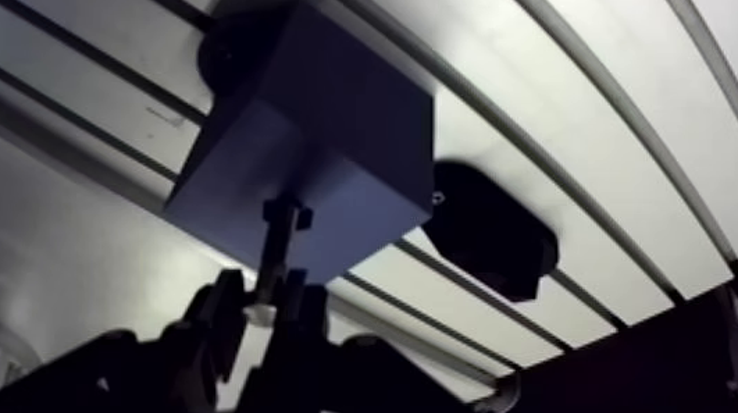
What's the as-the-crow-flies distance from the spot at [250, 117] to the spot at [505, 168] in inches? 5.7in
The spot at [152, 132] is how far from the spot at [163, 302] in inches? 6.3in
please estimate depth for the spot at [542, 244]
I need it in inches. 11.1in
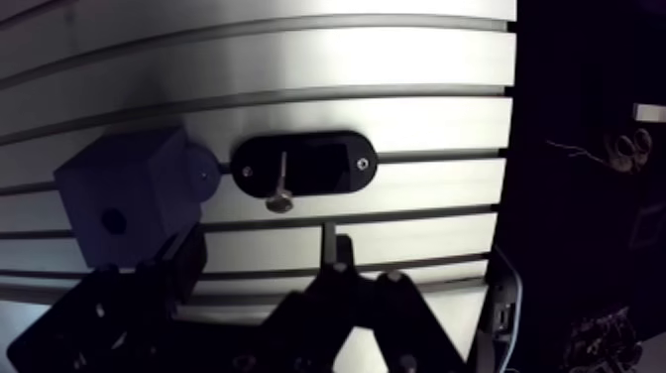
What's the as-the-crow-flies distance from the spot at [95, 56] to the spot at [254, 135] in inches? 5.6in
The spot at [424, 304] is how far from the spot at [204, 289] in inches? 10.5in
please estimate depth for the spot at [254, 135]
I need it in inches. 10.5in
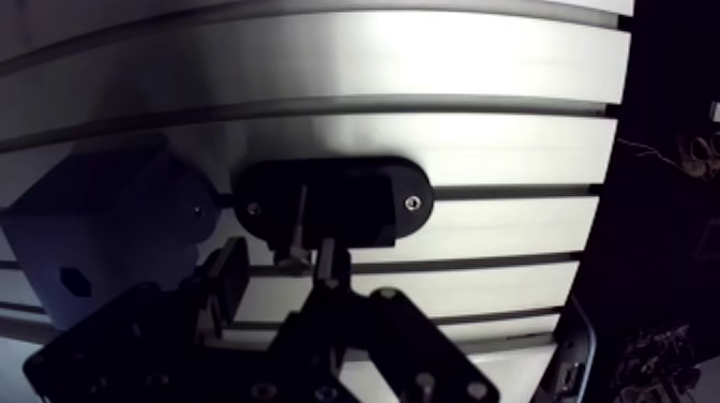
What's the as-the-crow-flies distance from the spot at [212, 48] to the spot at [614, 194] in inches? 61.6in
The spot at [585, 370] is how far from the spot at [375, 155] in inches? 9.9in
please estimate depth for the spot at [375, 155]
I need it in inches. 8.1in
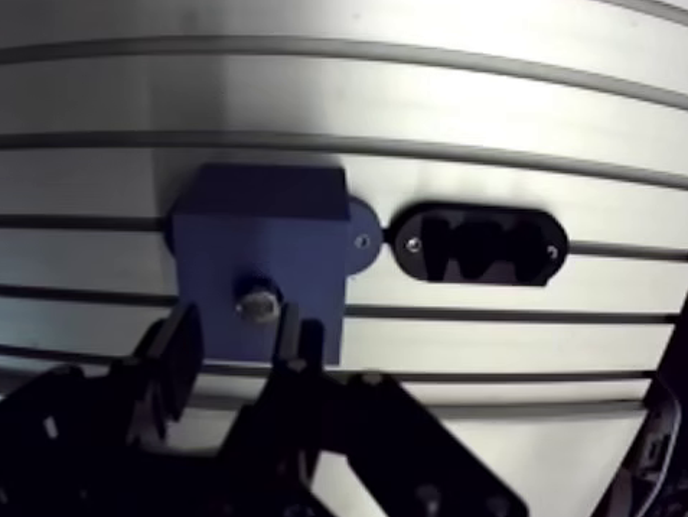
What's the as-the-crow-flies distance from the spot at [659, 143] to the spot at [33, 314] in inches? 16.0in
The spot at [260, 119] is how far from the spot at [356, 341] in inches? 5.8in
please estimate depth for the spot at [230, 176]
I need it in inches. 10.4in
